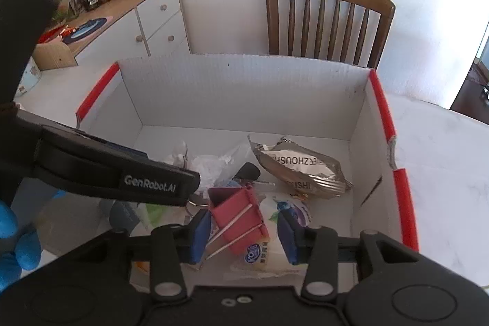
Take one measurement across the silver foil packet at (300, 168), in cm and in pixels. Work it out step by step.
Physical span: about 9.9 cm
Opposite edges: (250, 146), (348, 189)
Span in pixels = sqrt((348 - 250)^2 + (189 - 146)^2) = 107 px
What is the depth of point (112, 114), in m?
0.26
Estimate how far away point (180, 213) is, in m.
0.22
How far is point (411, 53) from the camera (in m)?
0.85
